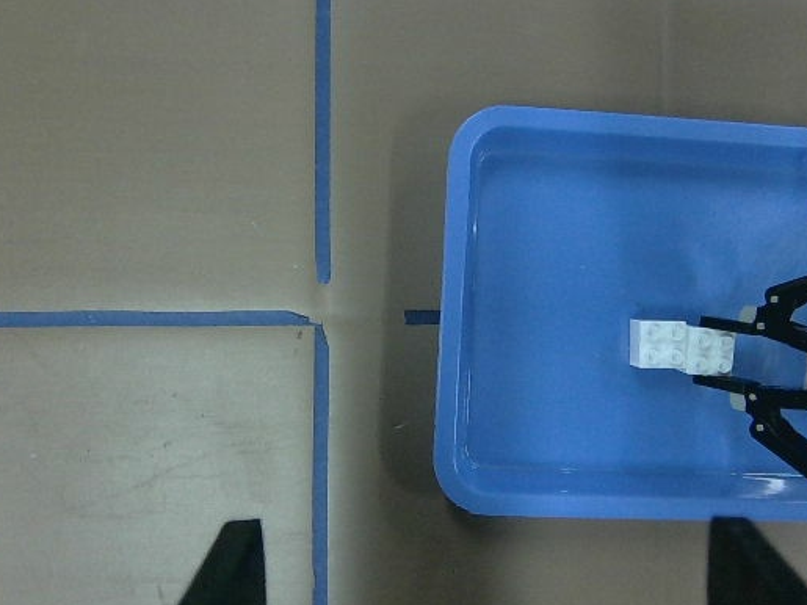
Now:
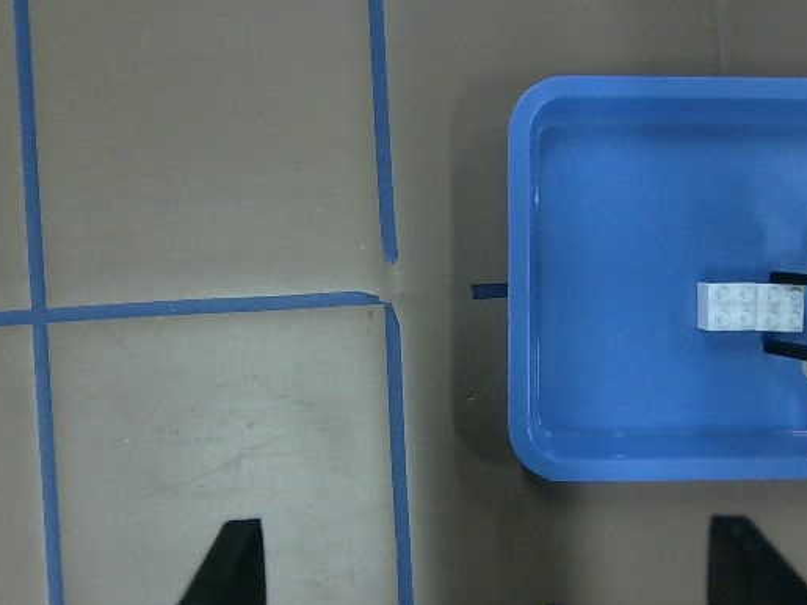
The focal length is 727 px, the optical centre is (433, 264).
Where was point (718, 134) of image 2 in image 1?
[657, 172]
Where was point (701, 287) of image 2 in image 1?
[633, 324]
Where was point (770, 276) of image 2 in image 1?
[700, 320]
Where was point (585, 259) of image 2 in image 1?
[520, 290]
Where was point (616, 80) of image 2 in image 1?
[558, 113]
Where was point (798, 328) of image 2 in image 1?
[727, 372]
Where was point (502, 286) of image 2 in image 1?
[435, 312]
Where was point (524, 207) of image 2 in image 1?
[460, 234]
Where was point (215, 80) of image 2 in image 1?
[152, 87]
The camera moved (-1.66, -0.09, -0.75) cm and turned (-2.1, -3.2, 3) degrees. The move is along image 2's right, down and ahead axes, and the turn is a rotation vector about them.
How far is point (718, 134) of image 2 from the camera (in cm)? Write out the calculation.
Match in image 1: (657, 172)
Lens distortion: small
Without the rotation = (657, 172) rotated by (2.1, 3.2, -3) degrees = (698, 130)
Shift in x = 698 - 718 = -20 px
Pixels from centre = 698 - 433 = 265 px
Depth = (focal length * move right - pixels from centre * move ahead) / shift = (727 * (-1.66) - 265 * (-0.75)) / (-20) = (-1206.82 - (-198.75)) / (-20) = -1008.07 / (-20) = 50.4 cm
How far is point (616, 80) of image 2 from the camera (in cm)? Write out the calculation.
Match in image 1: (558, 113)
Lens distortion: small
Without the rotation = (558, 113) rotated by (2.1, 3.2, -3) degrees = (593, 76)
Shift in x = 593 - 616 = -23 px
Pixels from centre = 593 - 433 = 160 px
Depth = (focal length * move right - pixels from centre * move ahead) / shift = (727 * (-1.66) - 160 * (-0.75)) / (-23) = (-1206.82 - (-120)) / (-23) = -1086.82 / (-23) = 47.3 cm
